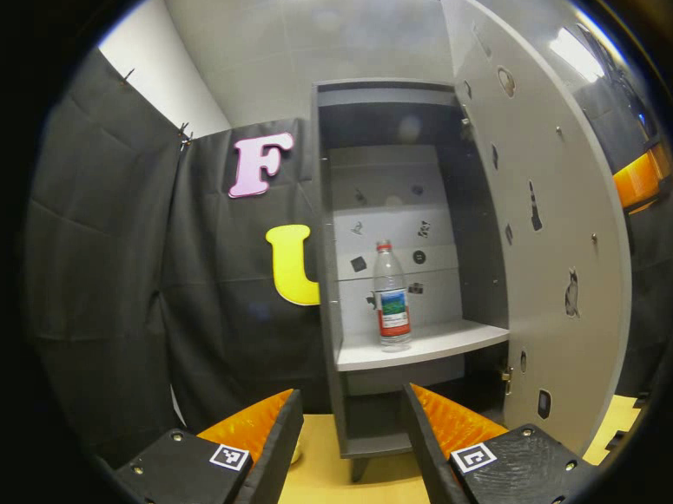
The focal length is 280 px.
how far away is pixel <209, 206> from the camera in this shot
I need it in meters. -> The distance between the lens and pixel <209, 206> is 1.17 m.
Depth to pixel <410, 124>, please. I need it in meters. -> The z-distance from the camera to pixel <410, 124> is 0.66 m.
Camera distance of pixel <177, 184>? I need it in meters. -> Along the camera's viewing axis, pixel <177, 184> is 1.27 m out.
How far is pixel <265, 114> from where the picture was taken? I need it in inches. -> Looking through the camera, pixel <265, 114> is about 118 in away.
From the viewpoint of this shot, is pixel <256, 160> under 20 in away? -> No
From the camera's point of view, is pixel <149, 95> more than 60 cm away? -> Yes
